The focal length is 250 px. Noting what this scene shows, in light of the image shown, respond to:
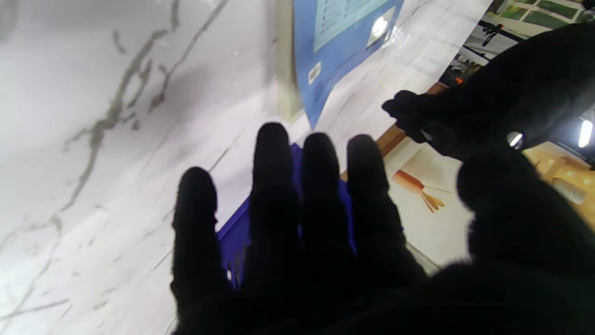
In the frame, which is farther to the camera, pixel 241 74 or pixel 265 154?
pixel 241 74

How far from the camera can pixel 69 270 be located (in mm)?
139

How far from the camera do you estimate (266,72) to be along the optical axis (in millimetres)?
176

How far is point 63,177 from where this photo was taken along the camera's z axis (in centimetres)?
10.4

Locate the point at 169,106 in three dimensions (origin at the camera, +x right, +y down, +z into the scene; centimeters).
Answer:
(-6.0, -3.0, 12.6)

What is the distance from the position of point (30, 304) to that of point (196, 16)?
0.550ft

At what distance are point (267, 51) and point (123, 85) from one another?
91mm

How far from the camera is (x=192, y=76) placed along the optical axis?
0.126m

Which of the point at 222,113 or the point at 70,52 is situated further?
the point at 222,113

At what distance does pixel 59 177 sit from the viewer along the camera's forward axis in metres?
0.102

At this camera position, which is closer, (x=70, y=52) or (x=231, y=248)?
(x=70, y=52)

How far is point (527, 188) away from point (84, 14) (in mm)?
133

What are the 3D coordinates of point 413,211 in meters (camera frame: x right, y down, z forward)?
(0.287, 0.099, 0.583)

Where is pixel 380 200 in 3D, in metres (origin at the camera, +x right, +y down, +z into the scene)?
(0.036, 0.013, 0.101)

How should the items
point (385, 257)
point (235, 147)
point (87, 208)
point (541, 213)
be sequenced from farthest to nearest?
1. point (235, 147)
2. point (87, 208)
3. point (385, 257)
4. point (541, 213)

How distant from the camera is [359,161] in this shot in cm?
11.0

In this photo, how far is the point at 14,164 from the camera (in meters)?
0.086

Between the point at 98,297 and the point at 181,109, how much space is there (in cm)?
15.2

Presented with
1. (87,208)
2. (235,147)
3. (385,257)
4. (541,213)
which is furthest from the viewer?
(235,147)

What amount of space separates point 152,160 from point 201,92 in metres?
0.046

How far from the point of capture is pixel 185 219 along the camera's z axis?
0.326ft

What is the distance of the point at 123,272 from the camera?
0.186 m

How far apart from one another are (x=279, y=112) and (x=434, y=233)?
50.2 cm
